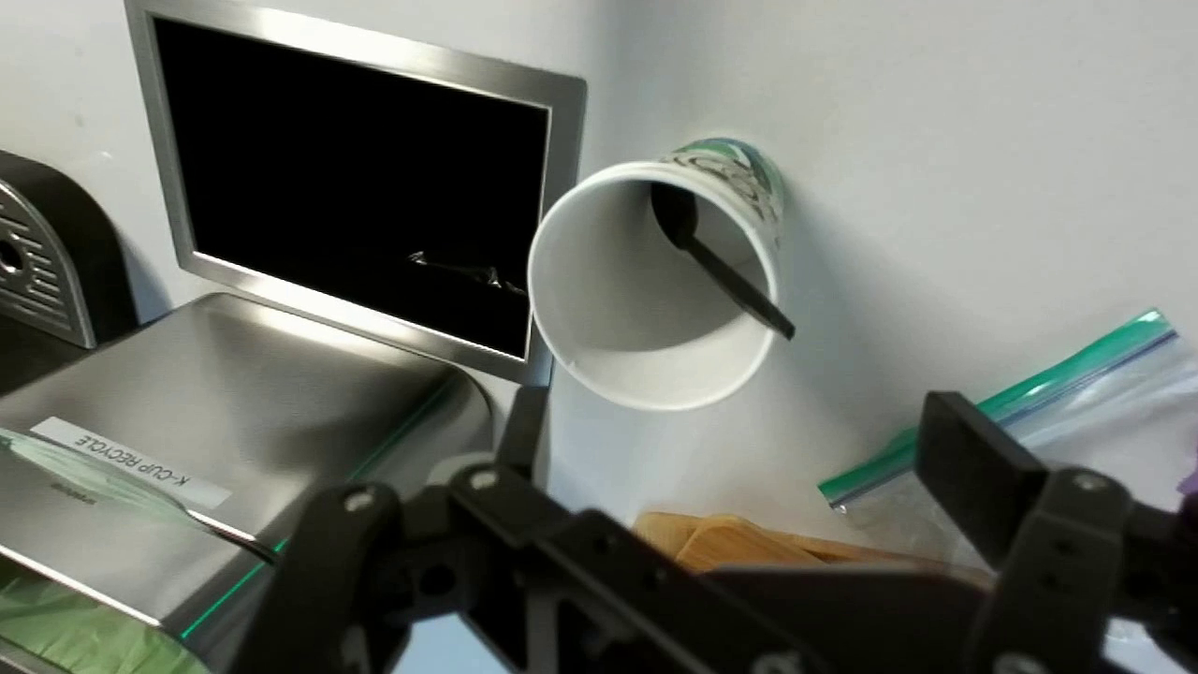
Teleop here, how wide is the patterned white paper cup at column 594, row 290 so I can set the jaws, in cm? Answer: 8.8cm
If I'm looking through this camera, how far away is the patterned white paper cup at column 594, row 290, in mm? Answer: 277mm
